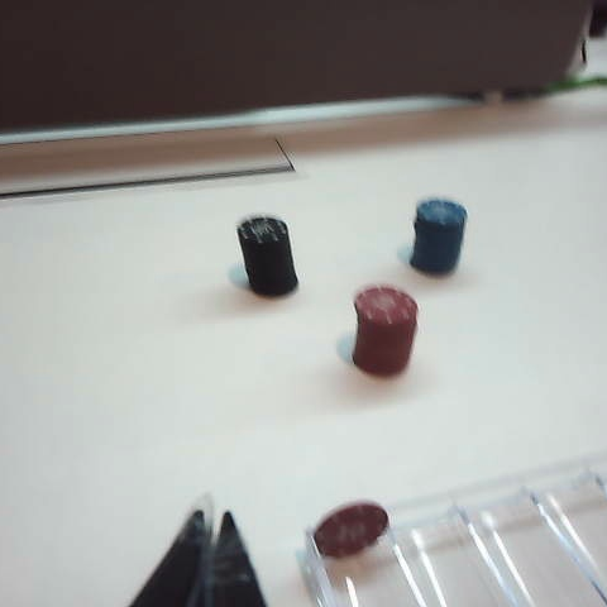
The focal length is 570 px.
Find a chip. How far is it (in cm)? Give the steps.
Pixel: (350, 529)
Edges: (317, 547), (386, 512)
Size in the image = √((386 − 317)² + (547 − 512)²) = 77 px
Actual size ≈ 3.7 cm
Depth = focal length × actual size ÷ size in the image = 570 × 3.7 ÷ 77 = 27.4 cm
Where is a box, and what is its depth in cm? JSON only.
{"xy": [559, 526], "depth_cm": 30.2}
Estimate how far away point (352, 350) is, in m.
0.41
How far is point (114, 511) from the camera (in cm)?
31.0
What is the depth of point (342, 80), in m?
0.71
